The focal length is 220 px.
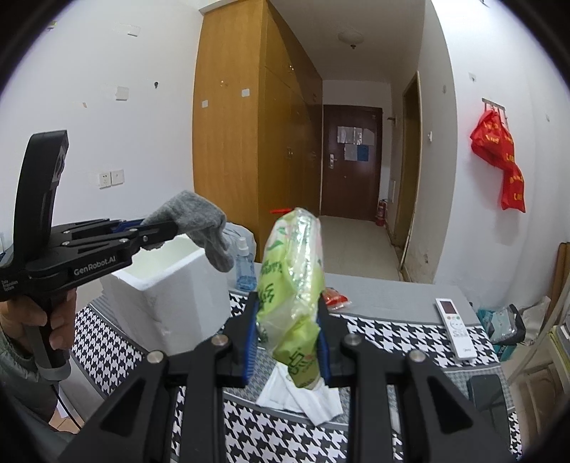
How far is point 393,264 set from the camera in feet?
7.182

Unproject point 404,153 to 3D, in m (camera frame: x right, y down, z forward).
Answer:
(1.442, -1.075, 2.205)

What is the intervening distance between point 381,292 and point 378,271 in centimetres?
172.1

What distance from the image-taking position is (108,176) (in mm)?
892

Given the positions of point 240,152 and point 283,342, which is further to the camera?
point 240,152

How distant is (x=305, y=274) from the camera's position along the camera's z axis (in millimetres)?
100

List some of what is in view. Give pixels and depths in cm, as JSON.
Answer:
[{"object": "crumpled white tissue", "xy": [303, 395], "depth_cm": 24.0}, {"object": "houndstooth tablecloth", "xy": [385, 331], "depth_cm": 36.0}]

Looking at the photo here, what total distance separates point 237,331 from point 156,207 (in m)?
1.516

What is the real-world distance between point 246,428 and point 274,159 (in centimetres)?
172.7

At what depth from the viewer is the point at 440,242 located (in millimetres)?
1129

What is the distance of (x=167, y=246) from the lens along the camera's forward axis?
1.297 feet

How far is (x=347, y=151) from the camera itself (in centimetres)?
341.0

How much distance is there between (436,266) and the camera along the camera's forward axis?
1.145 metres

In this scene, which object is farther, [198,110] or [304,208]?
[304,208]

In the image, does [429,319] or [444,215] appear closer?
[429,319]

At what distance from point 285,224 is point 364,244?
2.796 meters

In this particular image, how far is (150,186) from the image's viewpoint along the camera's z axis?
3.983 feet

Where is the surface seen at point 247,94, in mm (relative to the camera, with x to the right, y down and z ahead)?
(-264, -1020, 1240)
